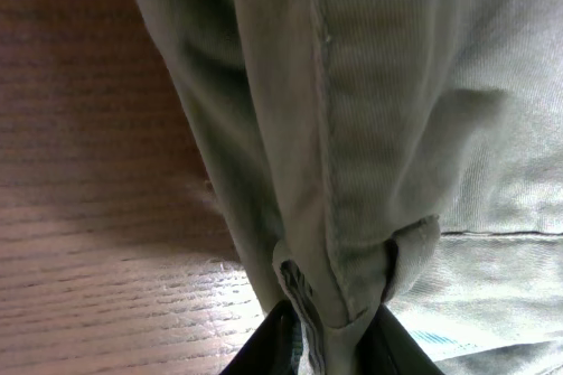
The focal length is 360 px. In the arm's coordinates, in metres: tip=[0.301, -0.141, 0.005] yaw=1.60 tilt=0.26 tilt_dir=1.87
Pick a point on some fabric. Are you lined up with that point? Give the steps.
Fabric: pixel (470, 110)
Going straight down, the gripper lands at: (327, 318)
Offset right in the picture: about 0.040 m
Offset up in the picture: about 0.052 m
Picture right, in the arm's axes = (cos(yaw), sin(yaw)) = (cos(1.60), sin(1.60)) = (-0.029, 1.000)
Picture up, in the arm's axes = (-sin(yaw), cos(yaw)) = (-1.000, -0.029)
Move = offset right * picture right + offset up * picture up = 0.040 * (-0.029, 1.000) + 0.052 * (-1.000, -0.029) = (-0.053, 0.038) m
Goal = tip + move = (0.301, -0.141) + (-0.053, 0.038) = (0.248, -0.103) m
Distance to move = sqrt((-0.053)^2 + 0.038^2) = 0.065 m
Lined up (within 0.02 m)? 0.065 >= 0.02, so no
